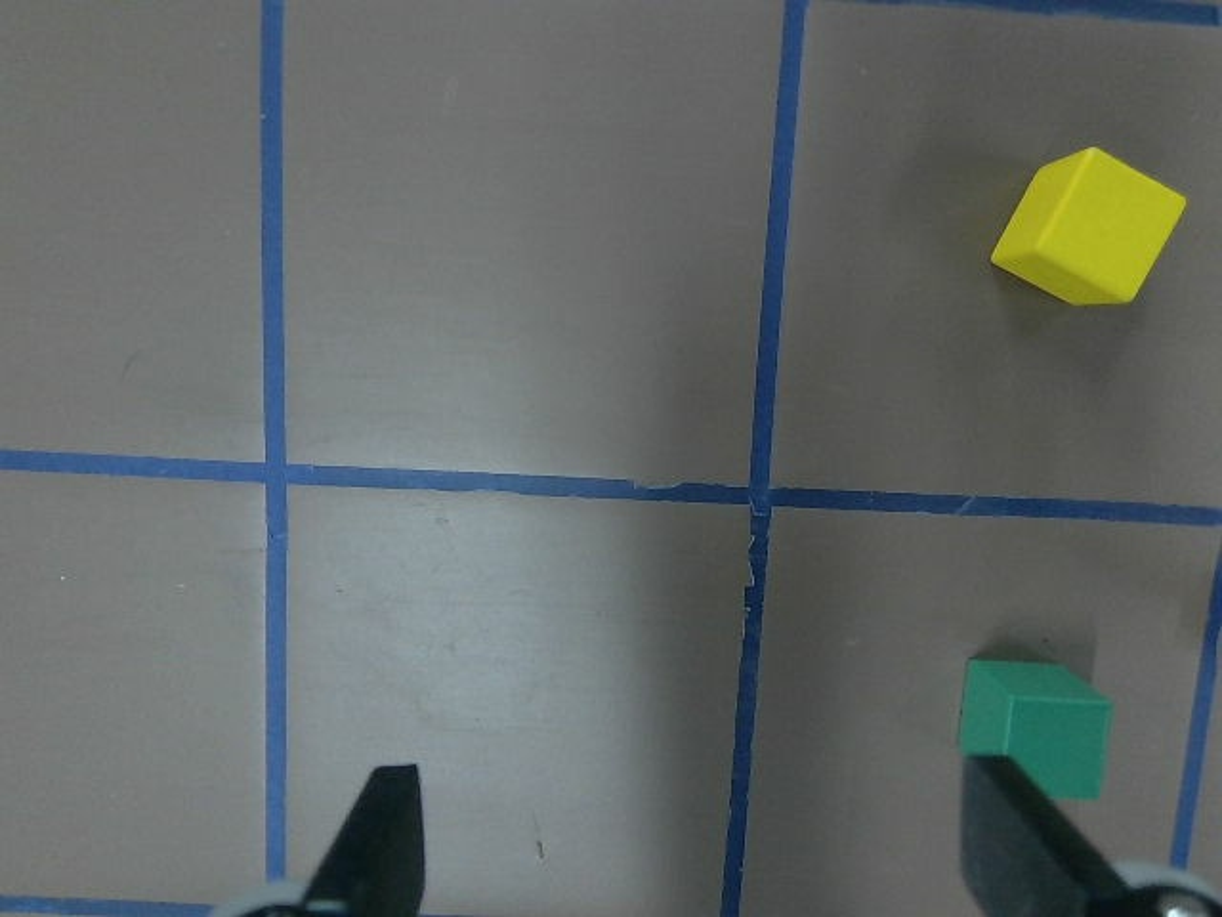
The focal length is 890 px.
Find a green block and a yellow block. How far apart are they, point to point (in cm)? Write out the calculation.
Green block: at (1033, 715), depth ≈ 41.1 cm
Yellow block: at (1093, 224), depth ≈ 38.0 cm
Gap in the image plane ≈ 22.0 cm
Depth gap = 41.1 - 38.0 = 3.1 cm
Straight-line distance = √(gap in the image plane² + depth gap²) = √(22.0² + 3.1²) = 22.2 cm
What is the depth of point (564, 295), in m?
0.430
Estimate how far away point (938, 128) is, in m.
0.422
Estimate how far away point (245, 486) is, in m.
0.440
